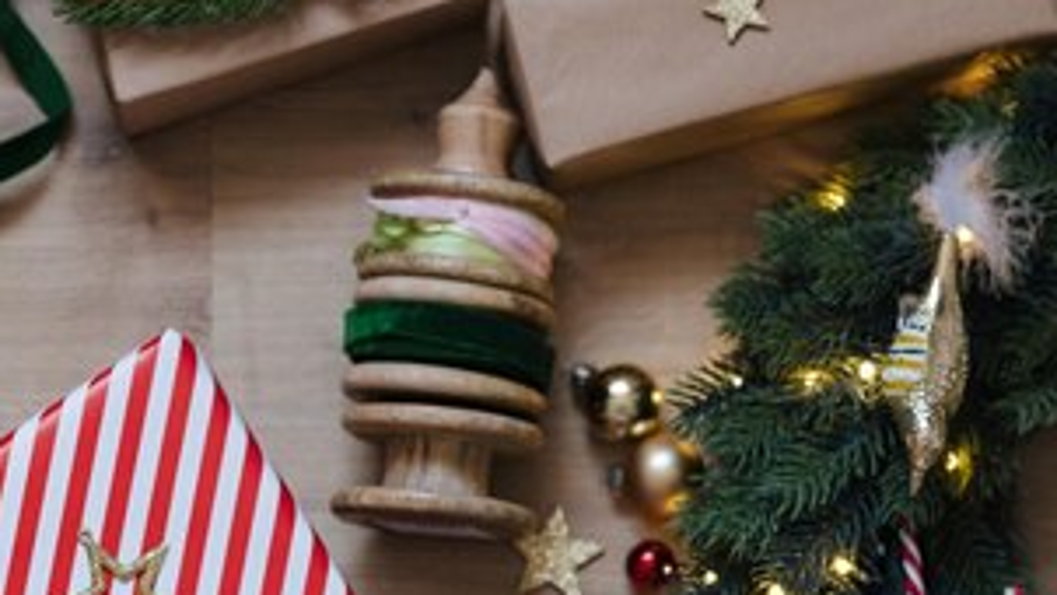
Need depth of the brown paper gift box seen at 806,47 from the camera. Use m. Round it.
About 1.4 m.
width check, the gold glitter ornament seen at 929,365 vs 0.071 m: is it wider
No.
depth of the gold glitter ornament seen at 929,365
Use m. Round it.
About 1.4 m.
